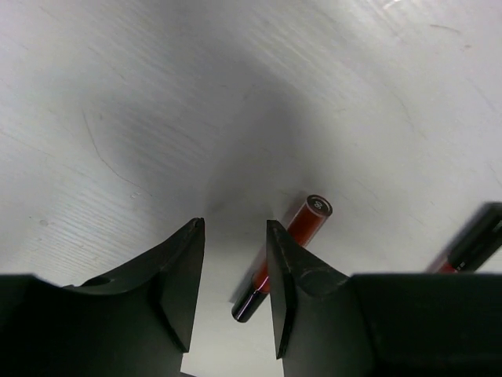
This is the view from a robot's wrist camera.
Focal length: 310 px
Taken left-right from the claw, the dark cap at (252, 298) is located 0.010 meters right.
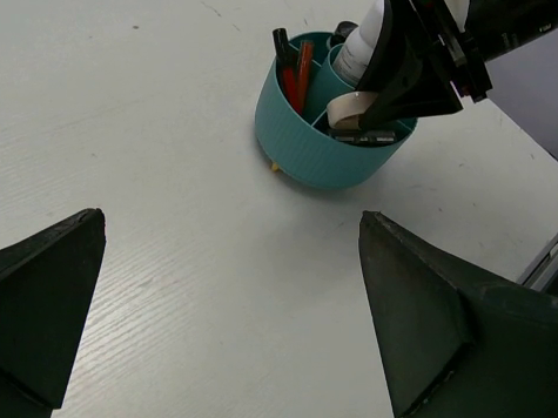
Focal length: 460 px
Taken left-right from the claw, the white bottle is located 0.095 meters right.
